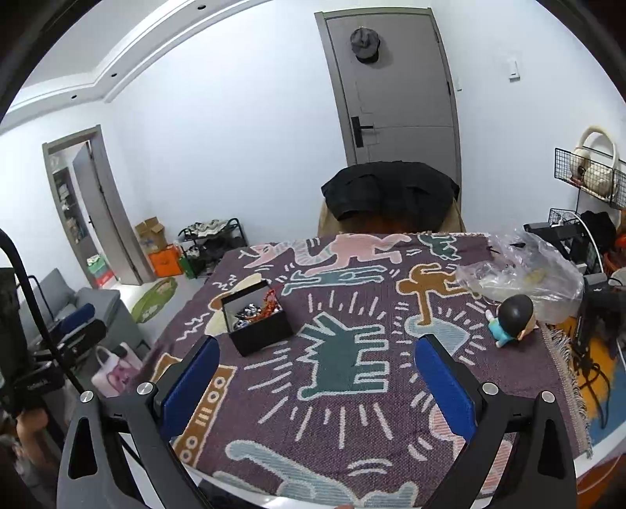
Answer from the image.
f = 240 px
I need to know which is nearer the camera, the spot at (333, 116) or the spot at (362, 252). Tell me briefly.
Closer: the spot at (362, 252)

Can you tell how far the spot at (223, 442) is from the camera, in cm? No need to be exact. Tell me briefly.
26cm.

Which of the spot at (488, 157) or the spot at (274, 166) is the shorter distance from the camera? Tell me briefly.
The spot at (488, 157) is closer.

how far away is the spot at (399, 219) from the camera in this shot
(in cm) No need to be exact. Tell me briefly.
Estimated at 79cm.

Camera-to-spot at (433, 455) range, in cm? No need to be exact. Tell me briefly.
About 20cm from the camera.

